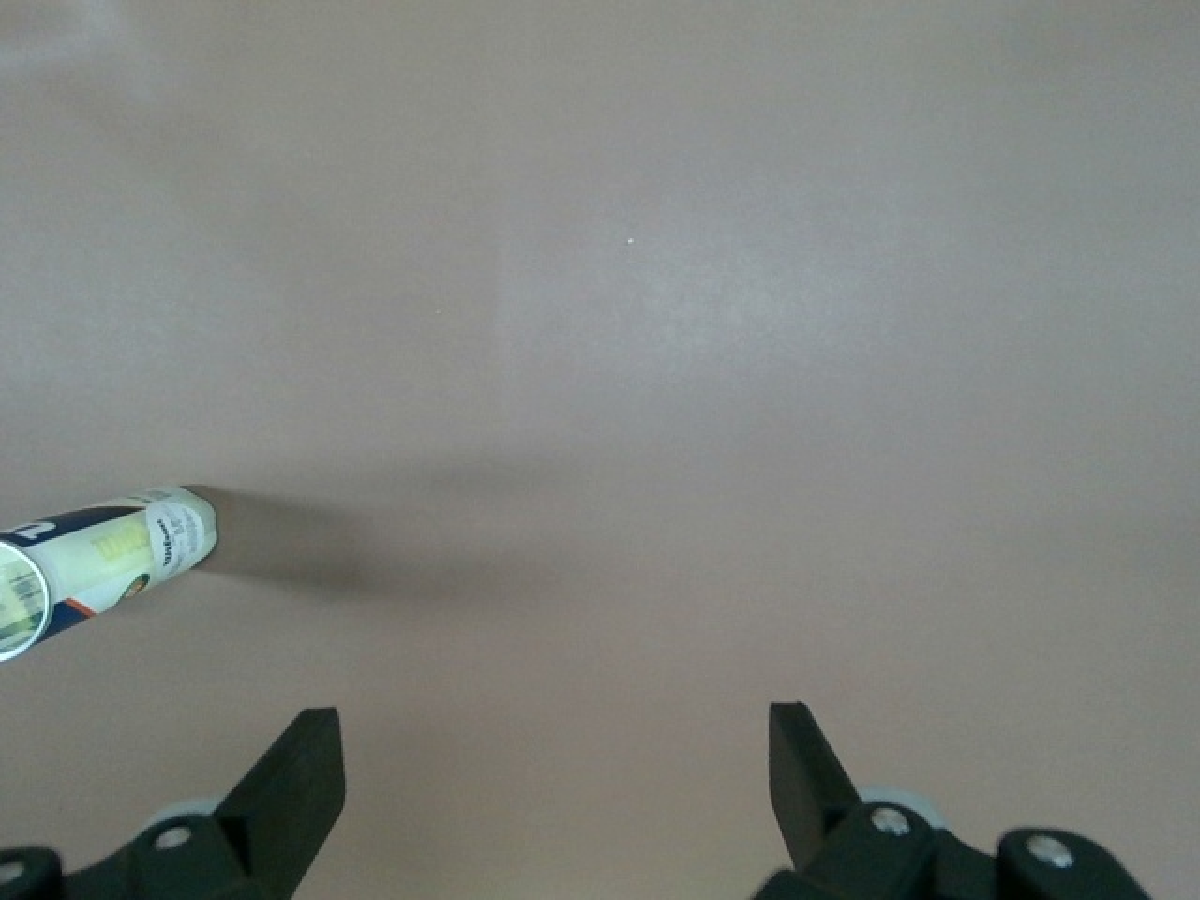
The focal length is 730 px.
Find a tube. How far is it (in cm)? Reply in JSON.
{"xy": [113, 554], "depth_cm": 47.7}
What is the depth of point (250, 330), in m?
0.603
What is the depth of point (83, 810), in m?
0.652
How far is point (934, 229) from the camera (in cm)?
60.1
